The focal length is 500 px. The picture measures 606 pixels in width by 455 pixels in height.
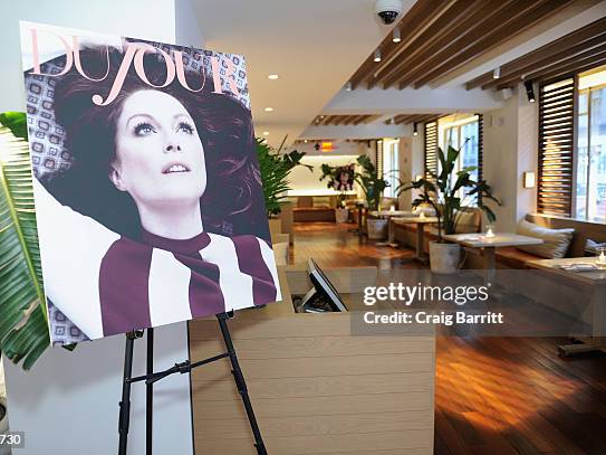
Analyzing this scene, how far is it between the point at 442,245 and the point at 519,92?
2.33 metres

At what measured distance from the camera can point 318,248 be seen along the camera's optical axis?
1018 centimetres

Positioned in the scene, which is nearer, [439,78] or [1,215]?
[1,215]

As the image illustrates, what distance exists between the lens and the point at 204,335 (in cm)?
214

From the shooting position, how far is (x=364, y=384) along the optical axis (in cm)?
217

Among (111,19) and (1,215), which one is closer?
(1,215)

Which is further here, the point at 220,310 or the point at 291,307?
the point at 291,307

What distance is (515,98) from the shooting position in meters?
6.96

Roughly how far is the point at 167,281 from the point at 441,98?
22.1 feet

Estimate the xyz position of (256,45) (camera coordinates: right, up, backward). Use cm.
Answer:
(-35, 135, -369)

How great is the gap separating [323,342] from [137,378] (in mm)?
953

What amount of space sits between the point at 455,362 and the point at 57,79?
11.0 feet

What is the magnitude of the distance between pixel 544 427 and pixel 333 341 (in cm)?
151

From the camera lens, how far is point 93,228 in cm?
133

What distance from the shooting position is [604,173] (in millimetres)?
6034

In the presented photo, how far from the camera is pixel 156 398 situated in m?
2.03

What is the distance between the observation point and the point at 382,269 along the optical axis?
784cm

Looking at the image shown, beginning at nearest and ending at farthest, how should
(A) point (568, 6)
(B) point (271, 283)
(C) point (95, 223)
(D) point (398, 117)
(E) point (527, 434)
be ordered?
(C) point (95, 223)
(B) point (271, 283)
(E) point (527, 434)
(A) point (568, 6)
(D) point (398, 117)

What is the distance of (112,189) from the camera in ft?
4.53

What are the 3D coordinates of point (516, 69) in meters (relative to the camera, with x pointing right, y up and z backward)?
(2.56, 1.89, -6.06)

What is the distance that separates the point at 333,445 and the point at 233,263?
112 centimetres

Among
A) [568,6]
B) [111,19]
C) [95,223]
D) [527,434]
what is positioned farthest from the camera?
[568,6]

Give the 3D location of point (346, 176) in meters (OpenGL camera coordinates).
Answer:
(1.45, 1.72, -16.67)
